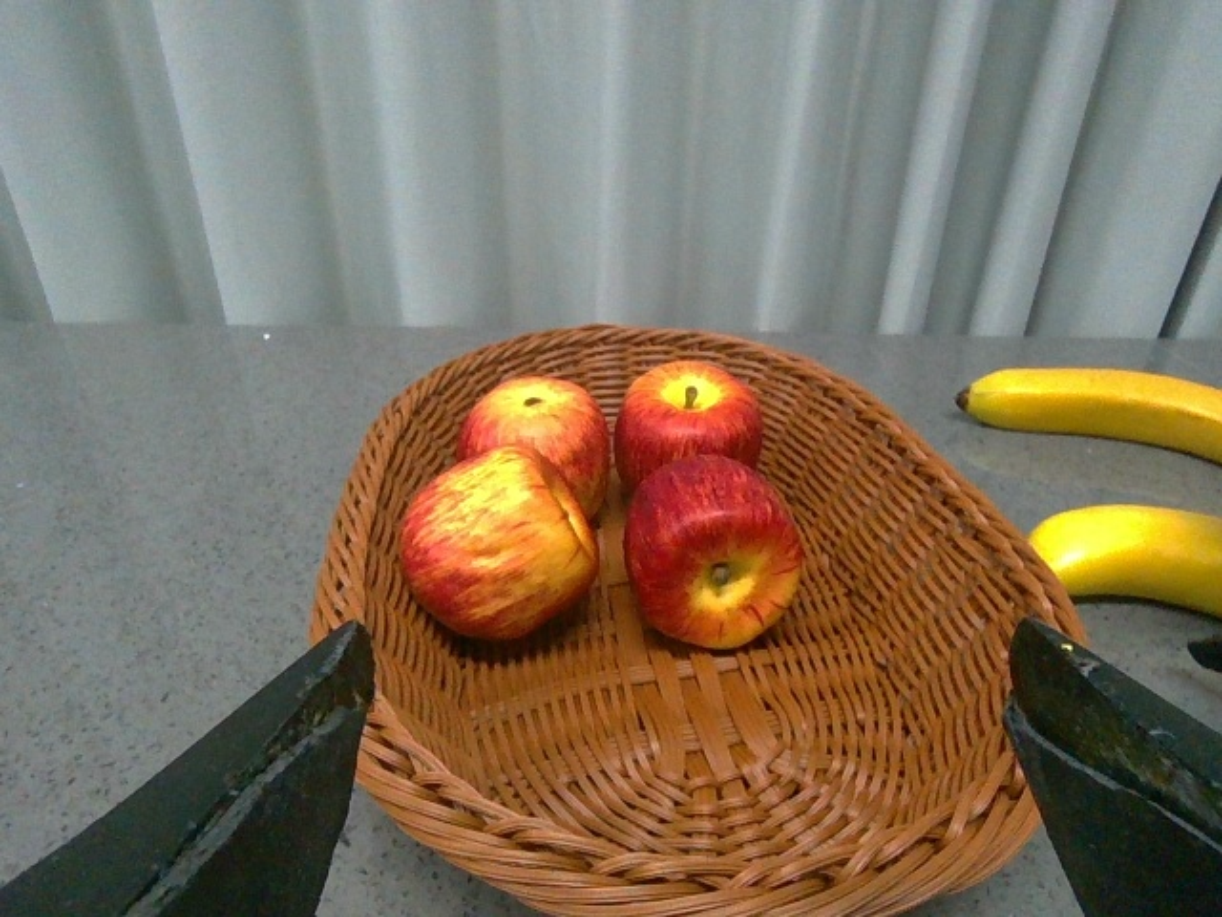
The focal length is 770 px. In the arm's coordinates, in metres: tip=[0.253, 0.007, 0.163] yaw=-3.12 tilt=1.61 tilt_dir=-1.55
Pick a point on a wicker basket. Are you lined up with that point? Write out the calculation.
Wicker basket: at (604, 768)
Where the gripper would land, going straight down: below the image
Error right in the image ≈ -0.008 m
Error up in the image ≈ 0.091 m
Image right, in the arm's axes = (cos(yaw), sin(yaw)) = (cos(-3.12), sin(-3.12)) = (-1.000, -0.022)
Image up, in the arm's axes = (-sin(yaw), cos(yaw)) = (0.022, -1.000)
Move = error right * image right + error up * image up = -0.008 * (-1.000, -0.022) + 0.091 * (0.022, -1.000) = (0.010, -0.091) m
Goal = tip + move = (0.253, 0.007) + (0.010, -0.091) = (0.263, -0.084) m
Distance to move = sqrt(0.010^2 + (-0.091)^2) = 0.092 m
Lined up (within 0.02 m)? 0.092 >= 0.02, so no
